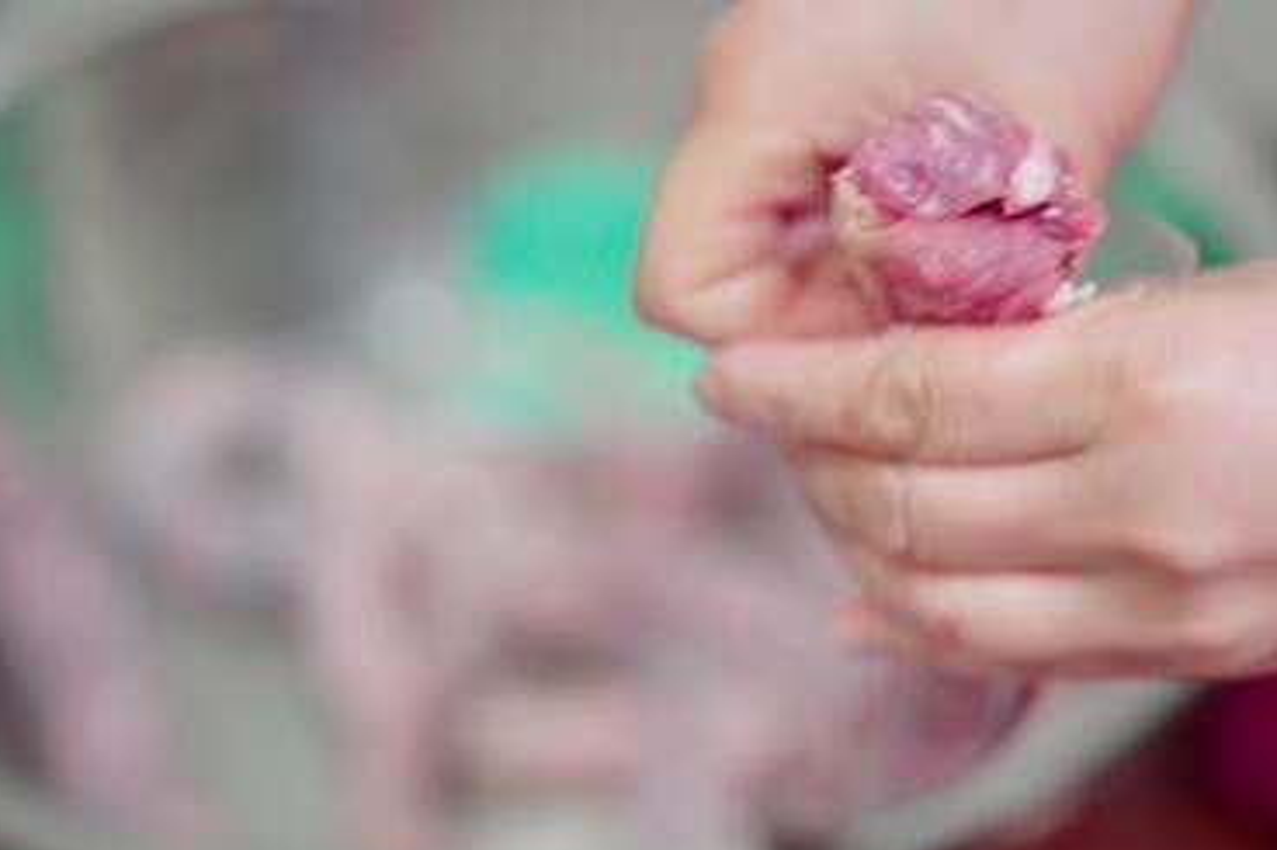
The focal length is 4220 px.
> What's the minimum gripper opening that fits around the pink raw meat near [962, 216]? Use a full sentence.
In reality, the pink raw meat near [962, 216] is 1.8 in wide.
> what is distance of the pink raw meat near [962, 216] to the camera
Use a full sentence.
In this image, the depth of the pink raw meat near [962, 216] is roughly 29.5 in.
